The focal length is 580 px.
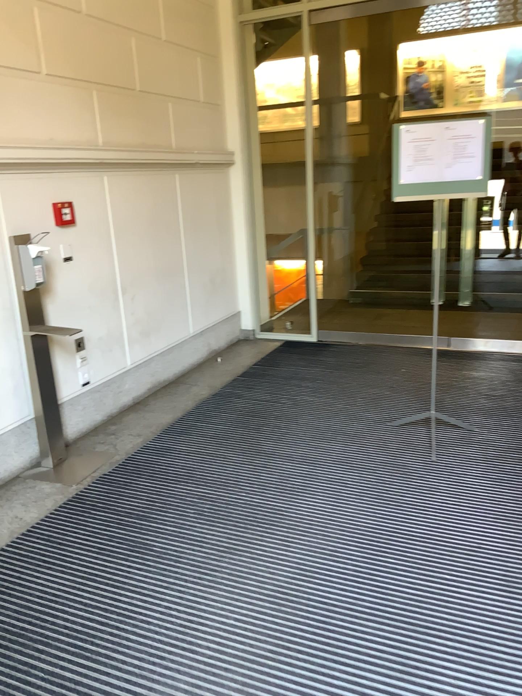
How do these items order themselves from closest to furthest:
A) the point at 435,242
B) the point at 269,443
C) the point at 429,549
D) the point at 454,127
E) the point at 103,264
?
the point at 429,549
the point at 454,127
the point at 435,242
the point at 269,443
the point at 103,264

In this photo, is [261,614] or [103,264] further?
[103,264]

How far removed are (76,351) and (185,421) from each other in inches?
33.6

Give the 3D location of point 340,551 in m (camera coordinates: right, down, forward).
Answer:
(0.34, 0.91, 2.49)

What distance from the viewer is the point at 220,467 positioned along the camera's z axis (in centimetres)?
328

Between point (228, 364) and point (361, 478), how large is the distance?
2.11 meters

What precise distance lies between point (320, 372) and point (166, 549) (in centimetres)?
240

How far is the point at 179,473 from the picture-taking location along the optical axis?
128 inches

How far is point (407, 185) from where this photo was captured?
3.14 meters

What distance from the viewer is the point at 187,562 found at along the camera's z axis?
8.10 ft

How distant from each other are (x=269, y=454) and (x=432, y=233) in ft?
5.14

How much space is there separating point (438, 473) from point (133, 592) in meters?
1.67

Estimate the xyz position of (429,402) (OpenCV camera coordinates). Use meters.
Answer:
(0.99, 0.36, 3.38)

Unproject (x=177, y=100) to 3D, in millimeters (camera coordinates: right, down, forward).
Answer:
(-653, -1883, 4559)

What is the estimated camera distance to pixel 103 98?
12.3 ft

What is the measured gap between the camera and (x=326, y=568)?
94.1 inches

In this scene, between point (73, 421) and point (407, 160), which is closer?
point (407, 160)

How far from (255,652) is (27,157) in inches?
106

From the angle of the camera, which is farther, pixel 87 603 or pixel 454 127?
pixel 454 127

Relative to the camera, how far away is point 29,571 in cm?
246

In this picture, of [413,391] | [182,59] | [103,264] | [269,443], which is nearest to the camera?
[269,443]

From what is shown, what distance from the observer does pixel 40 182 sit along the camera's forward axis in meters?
3.31

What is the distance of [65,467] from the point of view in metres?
3.36
